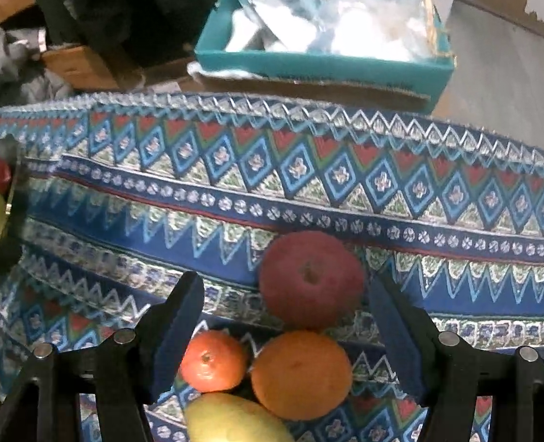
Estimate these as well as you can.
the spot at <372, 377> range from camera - 20.2 centimetres
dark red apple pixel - <311, 278>
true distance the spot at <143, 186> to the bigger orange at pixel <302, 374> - 21.7 centimetres
